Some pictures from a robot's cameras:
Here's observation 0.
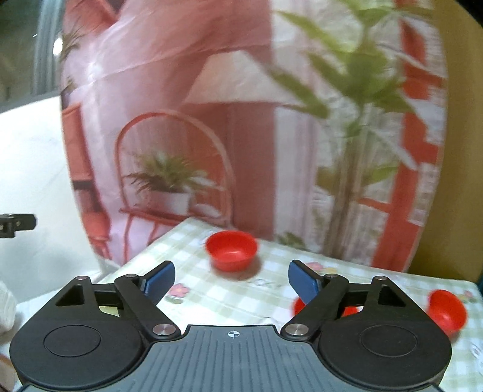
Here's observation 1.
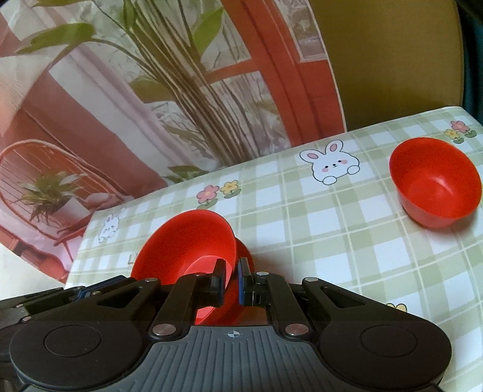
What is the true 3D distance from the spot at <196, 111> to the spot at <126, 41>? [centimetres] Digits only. 17
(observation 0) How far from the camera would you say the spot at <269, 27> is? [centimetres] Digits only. 35
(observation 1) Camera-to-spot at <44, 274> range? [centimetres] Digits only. 75
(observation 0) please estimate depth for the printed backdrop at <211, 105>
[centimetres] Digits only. 48
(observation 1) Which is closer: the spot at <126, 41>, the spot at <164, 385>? spot at <164, 385>
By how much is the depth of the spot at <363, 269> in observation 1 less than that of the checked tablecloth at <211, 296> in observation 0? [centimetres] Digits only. 22
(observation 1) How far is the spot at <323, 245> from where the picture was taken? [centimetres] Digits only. 22
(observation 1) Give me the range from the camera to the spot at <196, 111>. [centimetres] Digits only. 34
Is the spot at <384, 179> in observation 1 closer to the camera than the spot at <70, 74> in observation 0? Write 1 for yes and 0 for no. 1
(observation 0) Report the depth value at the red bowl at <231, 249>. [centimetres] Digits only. 52
